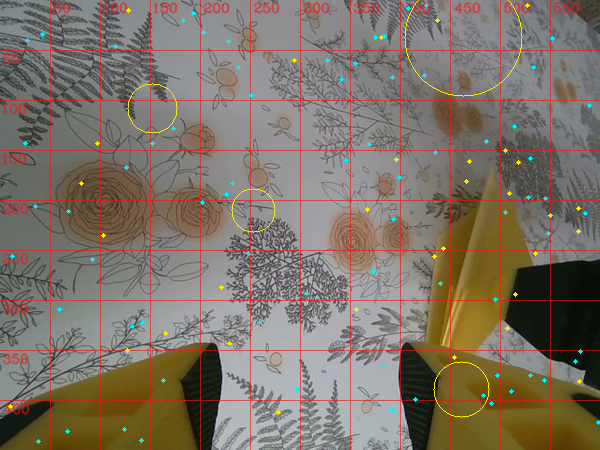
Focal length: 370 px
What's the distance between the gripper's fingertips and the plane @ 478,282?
I'd put it at 21.1 centimetres.

